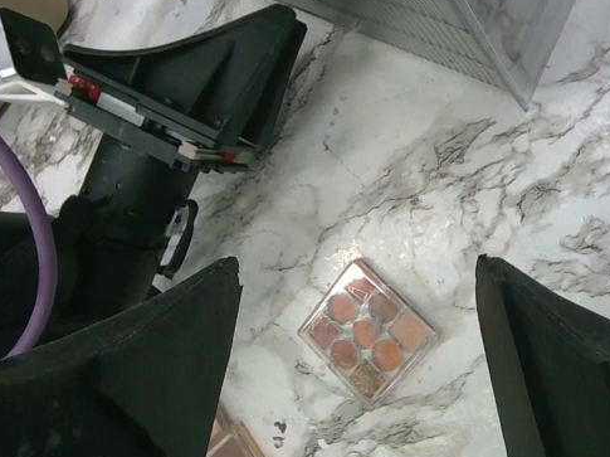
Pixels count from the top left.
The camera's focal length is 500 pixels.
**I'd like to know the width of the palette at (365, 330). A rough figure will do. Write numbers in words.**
seventy millimetres

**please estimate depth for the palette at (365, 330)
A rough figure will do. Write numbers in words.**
three hundred twelve millimetres

